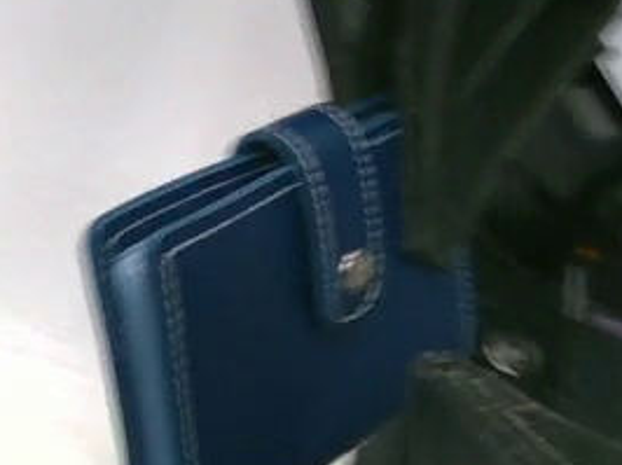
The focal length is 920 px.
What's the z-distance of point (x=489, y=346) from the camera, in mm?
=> 563 millimeters
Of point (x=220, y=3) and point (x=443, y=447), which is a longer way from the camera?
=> point (x=220, y=3)
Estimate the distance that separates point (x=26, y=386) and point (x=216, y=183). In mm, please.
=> 323 millimeters
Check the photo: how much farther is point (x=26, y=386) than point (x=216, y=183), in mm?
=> 282 millimeters
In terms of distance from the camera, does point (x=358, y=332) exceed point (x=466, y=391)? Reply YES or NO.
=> YES
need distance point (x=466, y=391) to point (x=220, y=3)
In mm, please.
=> 575 millimeters
